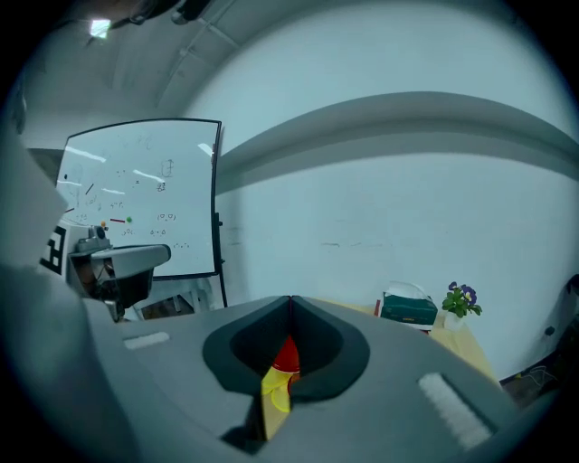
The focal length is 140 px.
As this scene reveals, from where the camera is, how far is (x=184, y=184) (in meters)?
0.574

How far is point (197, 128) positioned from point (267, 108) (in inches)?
17.42

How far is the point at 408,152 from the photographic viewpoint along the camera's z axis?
38.3 cm

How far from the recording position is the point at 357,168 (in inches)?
19.17

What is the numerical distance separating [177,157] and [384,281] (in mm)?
1124

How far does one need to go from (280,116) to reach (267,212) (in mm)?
460

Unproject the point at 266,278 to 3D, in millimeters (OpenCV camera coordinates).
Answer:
(-146, 278, 729)

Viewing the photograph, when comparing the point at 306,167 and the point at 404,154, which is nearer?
the point at 404,154

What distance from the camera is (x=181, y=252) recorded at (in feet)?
1.856

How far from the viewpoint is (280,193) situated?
0.668m

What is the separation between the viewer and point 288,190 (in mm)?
646

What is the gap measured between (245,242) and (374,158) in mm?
785

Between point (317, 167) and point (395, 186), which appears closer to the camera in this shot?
point (395, 186)

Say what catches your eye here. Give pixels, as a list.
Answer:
- desk [456, 336]

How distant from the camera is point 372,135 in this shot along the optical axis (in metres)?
0.443

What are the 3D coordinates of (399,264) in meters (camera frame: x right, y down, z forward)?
(0.394, 0.130, 0.420)

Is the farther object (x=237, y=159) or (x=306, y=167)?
(x=237, y=159)

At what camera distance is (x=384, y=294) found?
0.343m
